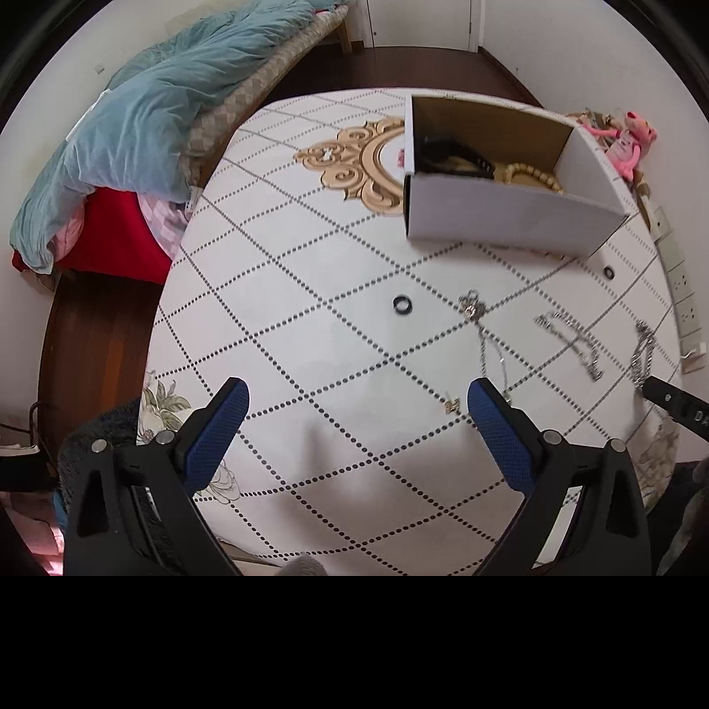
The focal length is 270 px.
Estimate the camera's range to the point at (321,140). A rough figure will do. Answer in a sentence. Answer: The point at (321,140) sits 28 cm from the camera.
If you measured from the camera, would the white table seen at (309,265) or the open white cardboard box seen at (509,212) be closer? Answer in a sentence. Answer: Between the white table seen at (309,265) and the open white cardboard box seen at (509,212), the lens is nearest to the open white cardboard box.
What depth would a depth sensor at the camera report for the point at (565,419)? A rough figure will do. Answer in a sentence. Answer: The estimated depth of the point at (565,419) from the camera is 14 cm.
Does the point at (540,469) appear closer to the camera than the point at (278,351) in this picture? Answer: Yep.
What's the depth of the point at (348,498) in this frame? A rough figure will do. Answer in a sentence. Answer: The photo places the point at (348,498) at a depth of 14 cm.
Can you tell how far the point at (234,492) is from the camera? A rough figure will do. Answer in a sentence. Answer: From the lens, the point at (234,492) is about 15 cm away.
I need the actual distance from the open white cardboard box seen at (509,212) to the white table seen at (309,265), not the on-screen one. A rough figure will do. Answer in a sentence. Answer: Going straight from the open white cardboard box seen at (509,212) to the white table seen at (309,265) covers 15 cm.
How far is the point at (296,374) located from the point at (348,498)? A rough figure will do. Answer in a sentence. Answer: Taking depth into account, the point at (296,374) and the point at (348,498) are 9 cm apart.
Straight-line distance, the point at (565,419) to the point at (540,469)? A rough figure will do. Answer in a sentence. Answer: The estimated distance from the point at (540,469) to the point at (565,419) is 14 cm.
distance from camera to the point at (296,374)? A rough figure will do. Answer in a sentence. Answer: Looking through the camera, the point at (296,374) is about 18 cm away.
